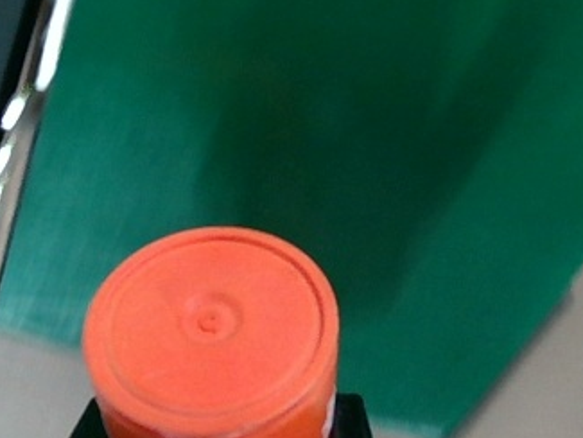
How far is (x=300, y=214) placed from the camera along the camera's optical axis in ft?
0.594

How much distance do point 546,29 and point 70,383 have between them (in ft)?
0.817

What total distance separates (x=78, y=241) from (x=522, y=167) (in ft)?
0.381

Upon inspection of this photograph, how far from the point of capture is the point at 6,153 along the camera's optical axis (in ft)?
0.564

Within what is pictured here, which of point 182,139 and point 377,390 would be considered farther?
point 377,390

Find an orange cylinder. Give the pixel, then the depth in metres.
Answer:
(212,386), 0.114 metres

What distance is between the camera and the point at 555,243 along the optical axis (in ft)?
0.615

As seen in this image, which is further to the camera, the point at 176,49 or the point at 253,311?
the point at 176,49

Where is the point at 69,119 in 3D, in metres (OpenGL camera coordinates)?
(-0.053, 0.024, -0.163)

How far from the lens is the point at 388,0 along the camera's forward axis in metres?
0.149

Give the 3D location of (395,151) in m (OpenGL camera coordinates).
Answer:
(0.025, 0.017, -0.171)

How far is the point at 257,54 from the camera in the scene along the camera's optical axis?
155mm

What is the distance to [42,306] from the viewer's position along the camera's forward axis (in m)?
0.196

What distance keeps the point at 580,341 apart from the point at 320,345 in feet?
0.752

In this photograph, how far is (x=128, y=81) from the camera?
15.8cm

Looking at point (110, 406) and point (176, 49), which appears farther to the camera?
point (176, 49)

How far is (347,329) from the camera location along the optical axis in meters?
0.205

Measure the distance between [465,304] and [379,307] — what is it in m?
0.024
